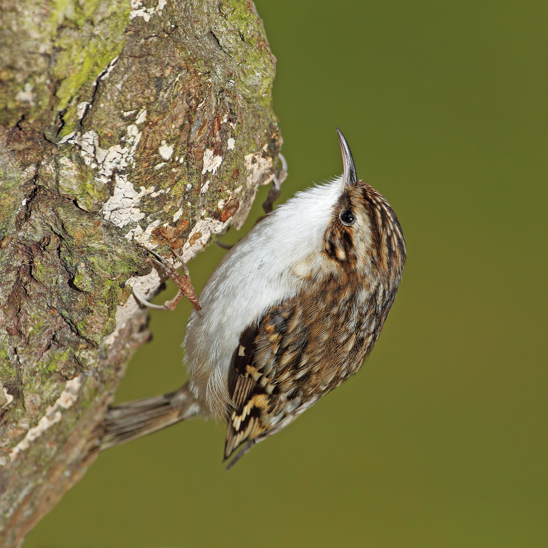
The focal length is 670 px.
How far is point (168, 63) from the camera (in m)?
0.134
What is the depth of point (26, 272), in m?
0.143
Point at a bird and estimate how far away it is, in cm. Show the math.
Location: (278, 315)
Opposite edges: (103, 448), (387, 203)
Size in pixels = √((387 − 103)² + (448 − 203)²) = 375 px
Physical size ≈ 9.8 cm
Depth = focal length × physical size / size in pixels = 670 × 9.8 / 375 = 17.5 cm
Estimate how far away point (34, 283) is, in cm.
14.5
